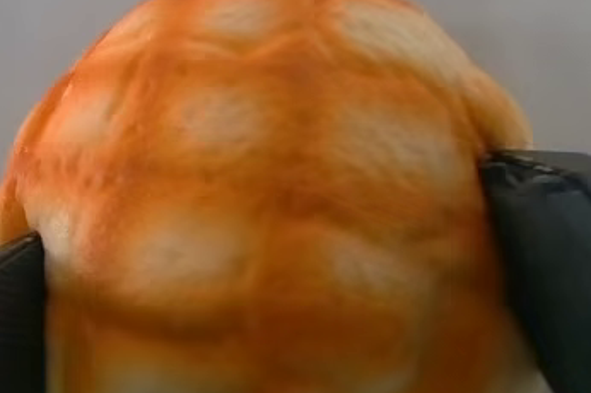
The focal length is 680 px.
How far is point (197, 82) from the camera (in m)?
0.09
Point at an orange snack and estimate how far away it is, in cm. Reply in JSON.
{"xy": [286, 344], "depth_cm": 7.2}
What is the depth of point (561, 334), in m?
0.07
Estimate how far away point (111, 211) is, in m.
0.08
